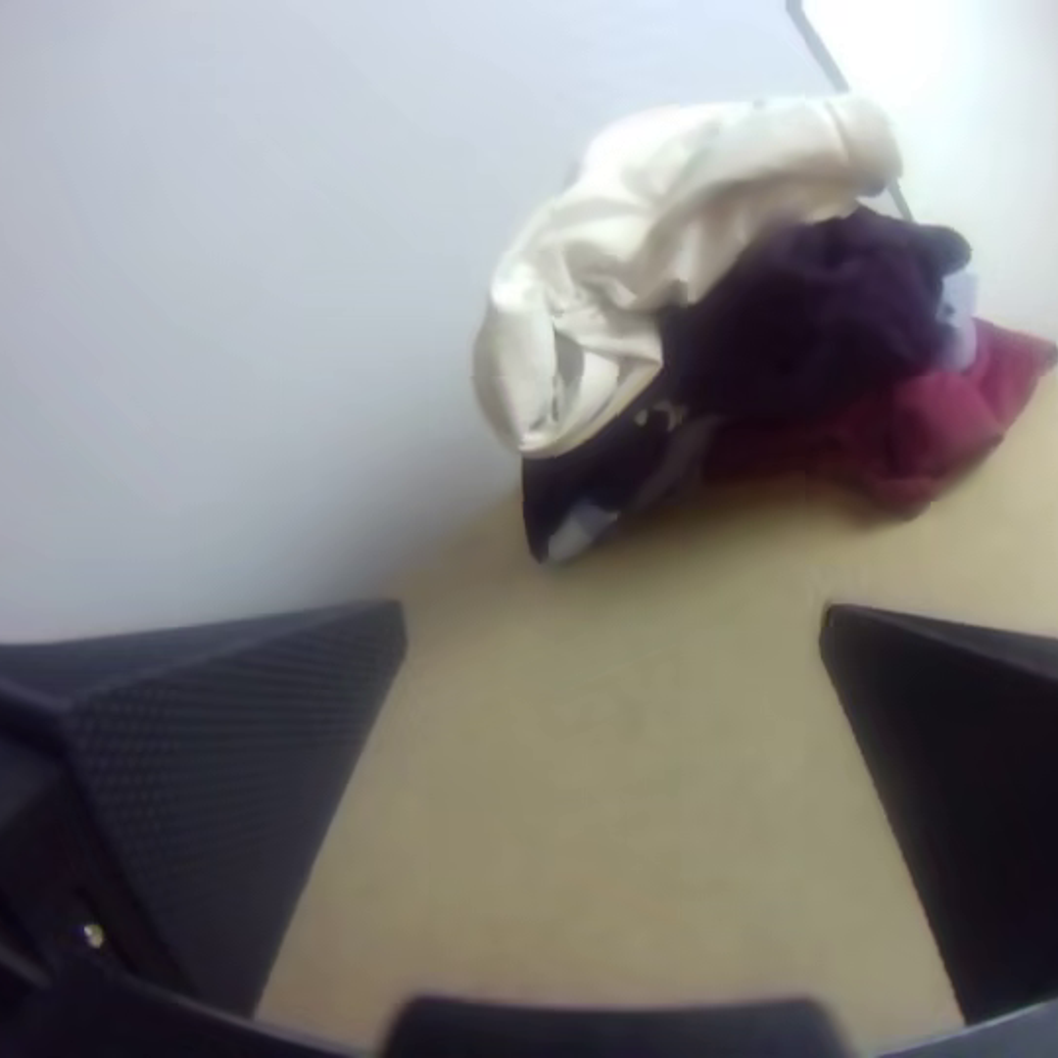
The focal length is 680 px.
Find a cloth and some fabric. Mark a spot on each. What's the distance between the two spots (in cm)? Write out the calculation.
Cloth: at (712, 175), depth ≈ 26.0 cm
Fabric: at (810, 332), depth ≈ 26.4 cm
Offset in the image plane ≈ 7.6 cm
Depth offset = 26.4 - 26.0 = 0.4 cm
Straight-line distance = sqrt(offset in the image plane^2 + depth offset^2) = sqrt(7.6^2 + 0.4^2) = 7.6 cm
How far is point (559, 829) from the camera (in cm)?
23.6
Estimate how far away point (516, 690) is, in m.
0.331
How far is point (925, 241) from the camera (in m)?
0.263
